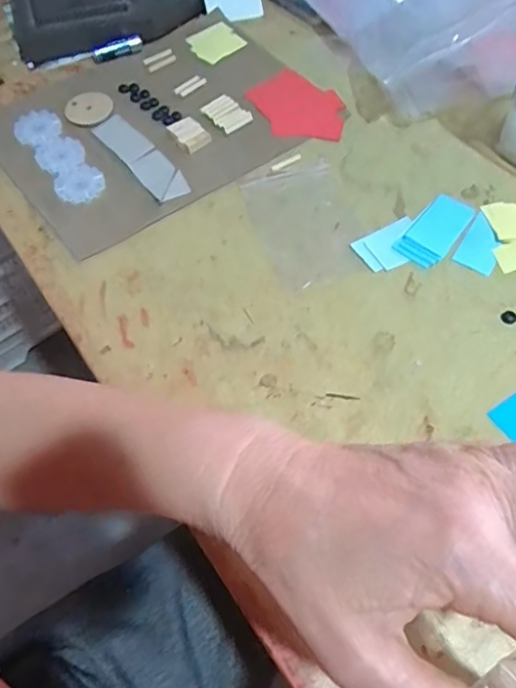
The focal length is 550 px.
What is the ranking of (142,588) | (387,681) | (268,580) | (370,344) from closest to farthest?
(387,681), (268,580), (370,344), (142,588)

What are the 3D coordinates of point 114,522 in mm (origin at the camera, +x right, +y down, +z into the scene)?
(-278, 346, 1063)

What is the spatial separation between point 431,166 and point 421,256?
10.5 centimetres

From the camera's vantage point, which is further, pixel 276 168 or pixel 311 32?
pixel 311 32

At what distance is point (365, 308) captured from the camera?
1.291 feet

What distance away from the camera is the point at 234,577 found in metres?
0.291

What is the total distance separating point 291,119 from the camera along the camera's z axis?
493mm

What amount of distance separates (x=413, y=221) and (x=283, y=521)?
1.041ft

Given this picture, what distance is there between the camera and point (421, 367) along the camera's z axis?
36.7 centimetres

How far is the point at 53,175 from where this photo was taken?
44.5 cm

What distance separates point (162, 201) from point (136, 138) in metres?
0.084

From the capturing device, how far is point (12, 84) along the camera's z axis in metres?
0.526

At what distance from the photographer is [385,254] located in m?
0.416

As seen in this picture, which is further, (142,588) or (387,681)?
(142,588)

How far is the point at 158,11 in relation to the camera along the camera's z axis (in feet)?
1.840

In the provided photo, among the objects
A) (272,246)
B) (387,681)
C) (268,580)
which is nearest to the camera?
(387,681)

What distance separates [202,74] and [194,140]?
0.345 ft

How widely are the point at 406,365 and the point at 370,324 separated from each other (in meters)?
0.038

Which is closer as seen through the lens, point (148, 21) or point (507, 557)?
point (507, 557)

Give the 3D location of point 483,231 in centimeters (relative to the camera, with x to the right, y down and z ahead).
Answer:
(17.6, -8.8, 42.7)

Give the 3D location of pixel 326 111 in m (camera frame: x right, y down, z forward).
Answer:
(0.063, -0.211, 0.498)

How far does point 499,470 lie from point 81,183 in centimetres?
38.6

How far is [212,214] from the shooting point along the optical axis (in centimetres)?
44.1
